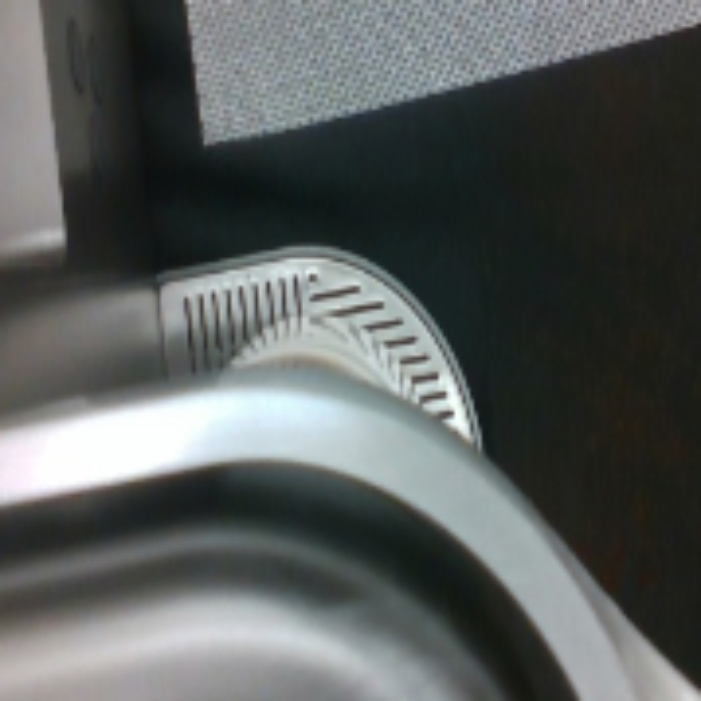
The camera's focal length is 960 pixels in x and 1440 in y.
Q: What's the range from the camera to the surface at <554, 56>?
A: ~16.4 inches
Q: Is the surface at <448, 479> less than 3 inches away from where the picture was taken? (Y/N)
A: N
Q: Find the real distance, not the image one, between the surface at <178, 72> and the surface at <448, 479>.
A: ~12.3 inches
